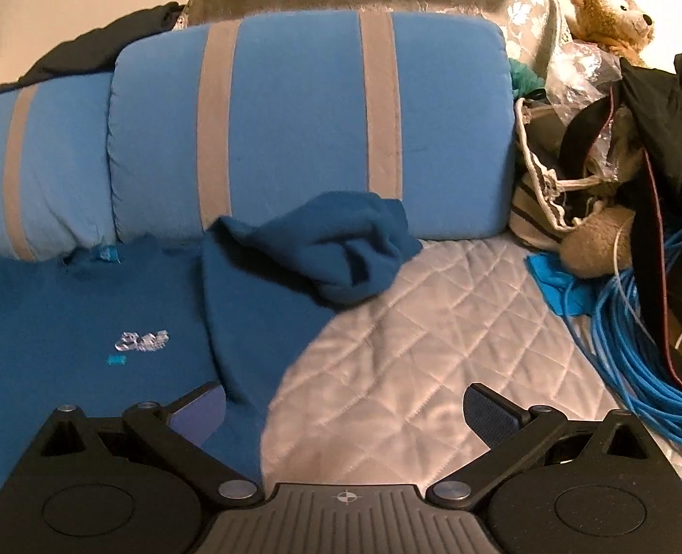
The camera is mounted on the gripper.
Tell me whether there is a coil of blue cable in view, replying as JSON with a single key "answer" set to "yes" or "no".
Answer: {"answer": "yes"}
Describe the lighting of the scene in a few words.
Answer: Warm indoor lighting
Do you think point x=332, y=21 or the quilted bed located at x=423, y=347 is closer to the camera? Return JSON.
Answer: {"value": "quilted bed located at x=423, y=347"}
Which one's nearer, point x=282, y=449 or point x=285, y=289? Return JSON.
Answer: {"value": "point x=282, y=449"}
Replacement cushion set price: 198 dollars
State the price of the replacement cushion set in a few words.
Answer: 198 dollars
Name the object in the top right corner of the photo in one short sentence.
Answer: It is a brown teddy bear.
